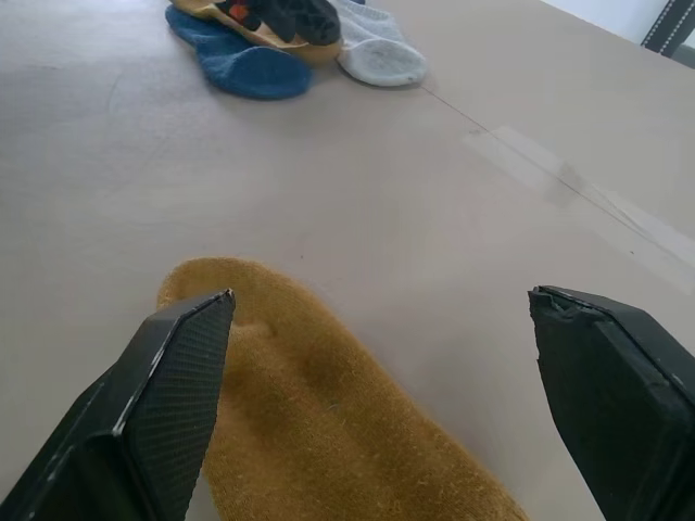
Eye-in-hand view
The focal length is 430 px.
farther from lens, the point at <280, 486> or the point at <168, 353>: the point at <280, 486>
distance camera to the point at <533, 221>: 25.6 centimetres
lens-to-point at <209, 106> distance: 28.1 centimetres
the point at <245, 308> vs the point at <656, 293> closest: the point at <245, 308>
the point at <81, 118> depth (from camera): 25.2 centimetres
